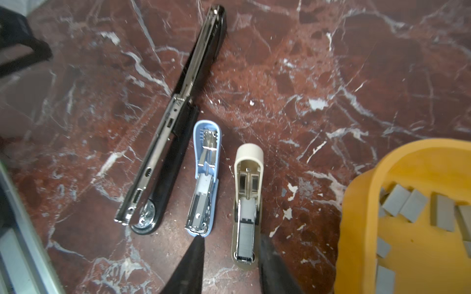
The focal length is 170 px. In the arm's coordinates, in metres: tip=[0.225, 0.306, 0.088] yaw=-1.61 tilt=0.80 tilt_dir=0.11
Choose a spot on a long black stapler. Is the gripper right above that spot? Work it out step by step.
Long black stapler: pixel (141, 210)
Spot straight below the gripper: (238, 228)
Error right in the picture ≈ -0.096 m
Error up in the picture ≈ 0.015 m
Picture right, in the arm's axes = (cos(yaw), sin(yaw)) = (cos(-1.61), sin(-1.61)) = (-0.039, -0.999)
Picture up, in the arm's axes = (-sin(yaw), cos(yaw)) = (0.999, -0.039)
Move = error right · picture right + error up · picture up = -0.096 · (-0.039, -0.999) + 0.015 · (0.999, -0.039) = (0.019, 0.095) m
Target = tip + move = (0.225, 0.306) + (0.019, 0.095) = (0.244, 0.401) m
Distance to move = √(0.019² + 0.095²) = 0.097 m
Lined up (within 0.02 m)? 0.097 ≥ 0.02, so no
